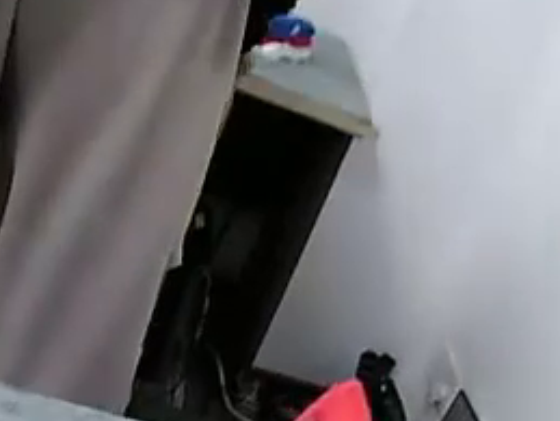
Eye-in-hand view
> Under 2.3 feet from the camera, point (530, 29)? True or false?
false
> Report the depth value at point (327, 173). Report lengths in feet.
5.4 feet
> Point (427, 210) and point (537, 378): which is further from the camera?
point (427, 210)
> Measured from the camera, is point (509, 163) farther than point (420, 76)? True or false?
false
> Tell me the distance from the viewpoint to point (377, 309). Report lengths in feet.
5.5 feet
